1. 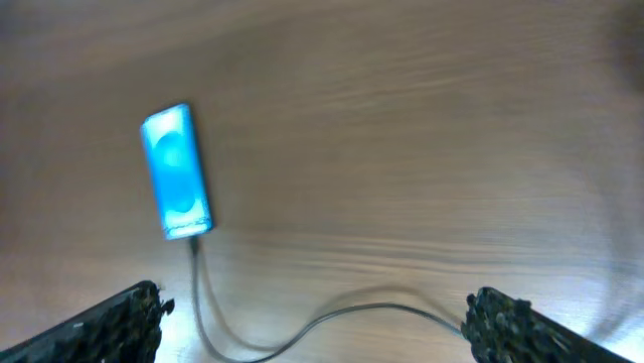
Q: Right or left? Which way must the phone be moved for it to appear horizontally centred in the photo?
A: right
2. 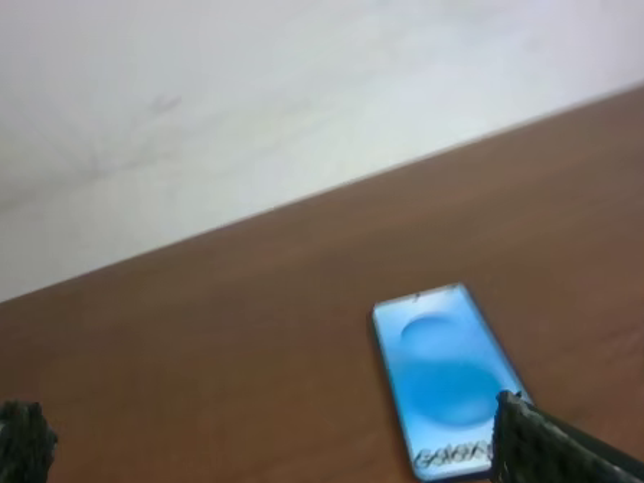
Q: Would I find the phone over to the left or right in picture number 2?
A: right
